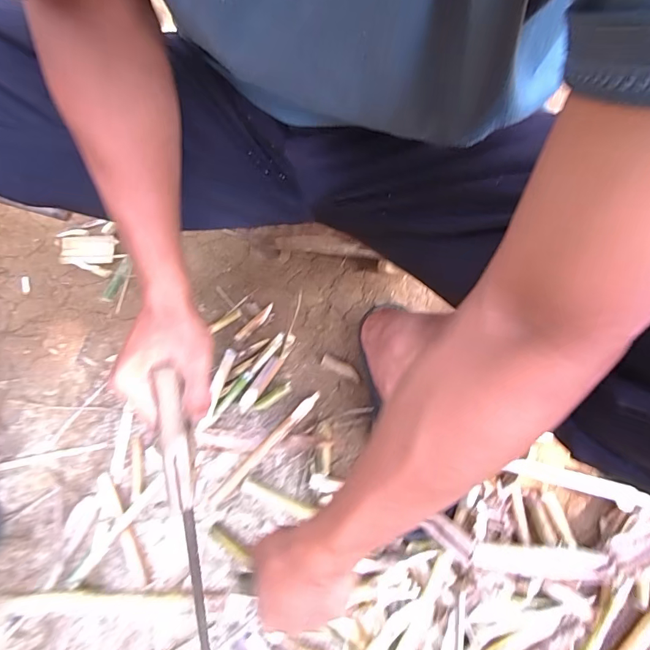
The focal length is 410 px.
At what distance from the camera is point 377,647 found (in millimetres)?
430

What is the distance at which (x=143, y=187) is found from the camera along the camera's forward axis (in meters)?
0.313

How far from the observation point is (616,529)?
1.582ft

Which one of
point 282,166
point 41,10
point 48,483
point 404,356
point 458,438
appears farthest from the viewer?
point 48,483

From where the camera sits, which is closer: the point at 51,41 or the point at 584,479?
the point at 51,41

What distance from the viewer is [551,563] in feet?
1.452

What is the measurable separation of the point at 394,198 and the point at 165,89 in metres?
0.199

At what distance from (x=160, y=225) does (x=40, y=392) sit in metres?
0.368

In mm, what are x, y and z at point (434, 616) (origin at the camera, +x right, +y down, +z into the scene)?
(114, 304, 442)

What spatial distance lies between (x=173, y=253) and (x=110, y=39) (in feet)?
0.507

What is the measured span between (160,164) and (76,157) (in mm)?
112

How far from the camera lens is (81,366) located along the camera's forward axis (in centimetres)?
55.9

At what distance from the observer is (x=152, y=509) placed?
48.4cm

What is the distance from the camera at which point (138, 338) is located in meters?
0.323

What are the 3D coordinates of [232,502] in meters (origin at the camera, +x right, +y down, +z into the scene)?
(-0.110, 0.209, 0.488)

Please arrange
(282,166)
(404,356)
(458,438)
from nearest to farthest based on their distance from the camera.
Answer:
1. (458,438)
2. (282,166)
3. (404,356)

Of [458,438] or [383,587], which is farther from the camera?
[383,587]

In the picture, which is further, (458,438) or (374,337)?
(374,337)

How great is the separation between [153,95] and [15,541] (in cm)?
50.7

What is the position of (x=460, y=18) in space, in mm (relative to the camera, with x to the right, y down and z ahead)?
(53, -119, 154)

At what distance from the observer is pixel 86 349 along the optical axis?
0.569 metres

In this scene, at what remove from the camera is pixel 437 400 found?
23.0cm

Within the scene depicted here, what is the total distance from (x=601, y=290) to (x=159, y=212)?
0.998 feet
